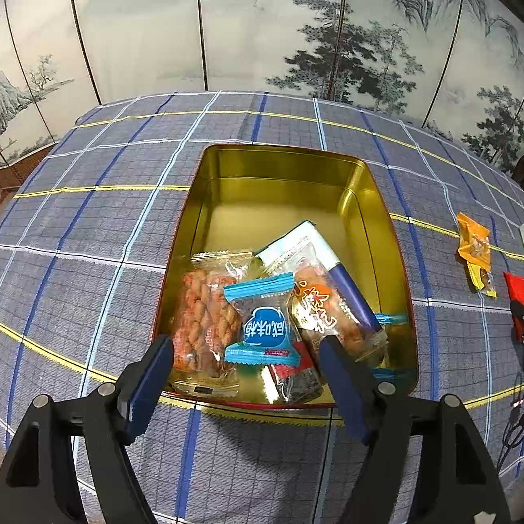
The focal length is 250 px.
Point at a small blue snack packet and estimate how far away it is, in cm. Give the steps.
Pixel: (262, 301)
Edge pixels: (256, 279), (262, 364)
Size in pixels = √((262 - 256)² + (364 - 279)²) = 85 px
True size ≈ 5.1 cm
Depth = focal length × true size / size in pixels = 250 × 5.1 / 85 = 15.0 cm
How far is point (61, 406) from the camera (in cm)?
6.0
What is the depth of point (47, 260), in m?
0.227
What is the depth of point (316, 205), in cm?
26.0
